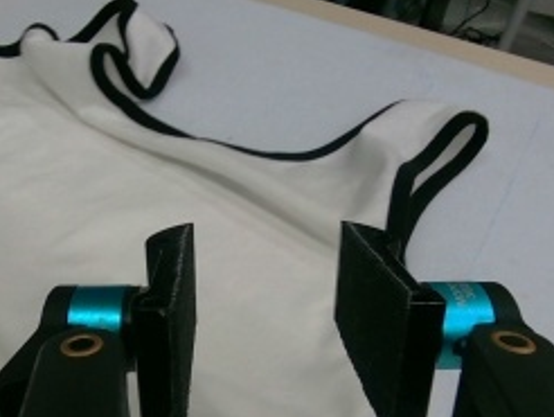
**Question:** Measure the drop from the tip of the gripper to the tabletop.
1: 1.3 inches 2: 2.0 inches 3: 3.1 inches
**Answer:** 3

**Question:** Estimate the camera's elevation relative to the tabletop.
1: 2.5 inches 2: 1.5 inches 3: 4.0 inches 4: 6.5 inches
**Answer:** 4

